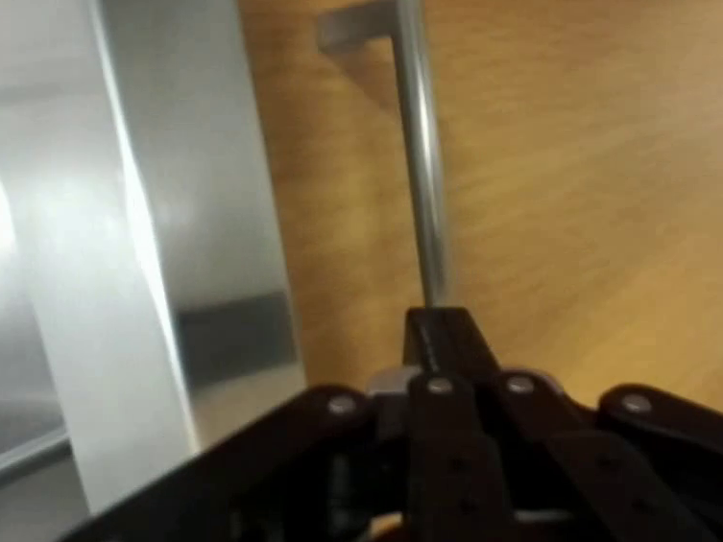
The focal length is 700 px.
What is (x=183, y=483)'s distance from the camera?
98 mm

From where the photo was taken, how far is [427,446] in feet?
0.334

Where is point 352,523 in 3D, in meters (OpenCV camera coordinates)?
(-0.002, 0.044, 0.123)

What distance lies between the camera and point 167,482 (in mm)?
98

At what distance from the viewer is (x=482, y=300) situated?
0.244 metres

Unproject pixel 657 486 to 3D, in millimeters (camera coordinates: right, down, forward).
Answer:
(39, 28, 95)

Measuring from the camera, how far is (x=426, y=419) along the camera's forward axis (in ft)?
0.381

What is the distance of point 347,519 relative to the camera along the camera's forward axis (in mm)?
123

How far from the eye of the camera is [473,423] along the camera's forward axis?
4.54 inches

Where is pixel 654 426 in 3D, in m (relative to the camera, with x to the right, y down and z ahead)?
(0.047, 0.025, 0.117)

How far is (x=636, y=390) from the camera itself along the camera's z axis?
0.419ft

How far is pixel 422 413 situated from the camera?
0.118m
